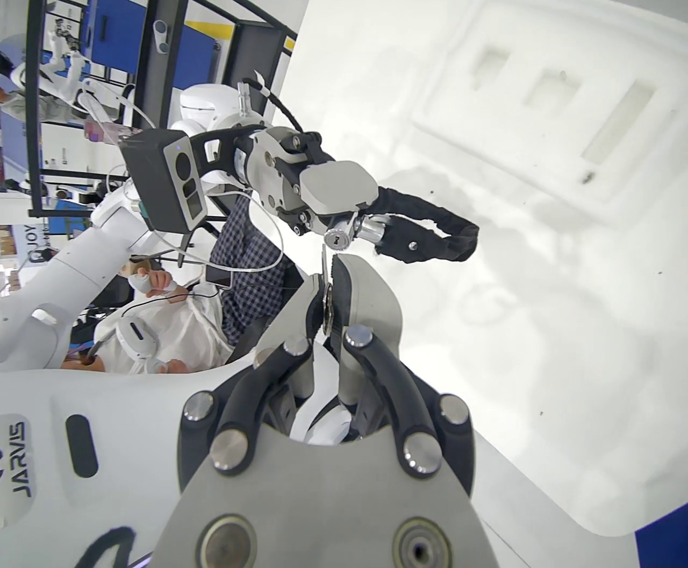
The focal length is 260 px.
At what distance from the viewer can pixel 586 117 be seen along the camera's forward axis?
0.274m

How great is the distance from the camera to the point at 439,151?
0.412m

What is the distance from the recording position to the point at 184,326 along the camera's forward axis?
829mm

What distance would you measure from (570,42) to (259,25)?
1.091 meters

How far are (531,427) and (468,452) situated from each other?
45.0 centimetres

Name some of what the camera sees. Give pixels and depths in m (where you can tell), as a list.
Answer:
- key blade [324, 265]
- tray [543, 102]: 0.299 m

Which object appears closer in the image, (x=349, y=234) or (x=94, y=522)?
(x=349, y=234)

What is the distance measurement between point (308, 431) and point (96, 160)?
5.677 meters

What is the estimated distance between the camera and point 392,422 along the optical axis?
0.063m

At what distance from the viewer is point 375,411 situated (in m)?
0.074

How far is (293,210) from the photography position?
0.224m

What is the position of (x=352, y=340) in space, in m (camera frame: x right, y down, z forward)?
(0.005, 0.022, 0.084)

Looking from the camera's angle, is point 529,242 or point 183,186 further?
point 529,242

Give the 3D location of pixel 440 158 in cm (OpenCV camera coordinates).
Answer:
(17.0, -18.9, 41.3)

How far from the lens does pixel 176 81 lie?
5.431 feet

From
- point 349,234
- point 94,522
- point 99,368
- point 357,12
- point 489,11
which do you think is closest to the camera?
point 349,234

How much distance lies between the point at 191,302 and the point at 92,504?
0.739 m

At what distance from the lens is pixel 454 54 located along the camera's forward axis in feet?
1.155
